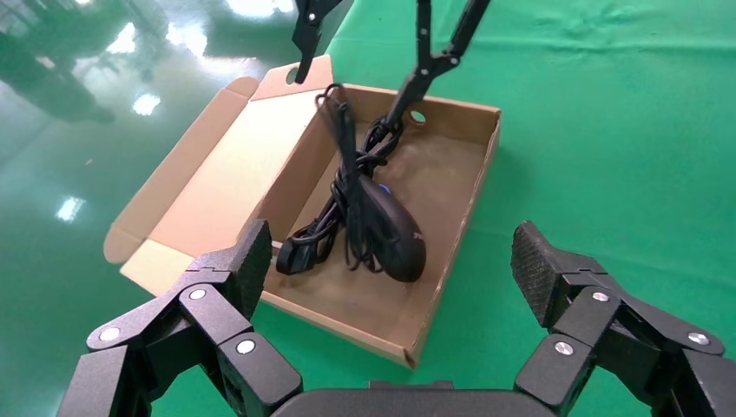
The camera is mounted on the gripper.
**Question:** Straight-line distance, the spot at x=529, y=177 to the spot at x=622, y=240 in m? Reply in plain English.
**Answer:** My estimate is 0.096 metres.

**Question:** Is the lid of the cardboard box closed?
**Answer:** No, it's open.

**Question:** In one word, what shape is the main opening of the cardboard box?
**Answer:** Rectangular

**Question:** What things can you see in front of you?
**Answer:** Cardboard box, computer mouse, black cables, green cloth, another gripper, shiny floor

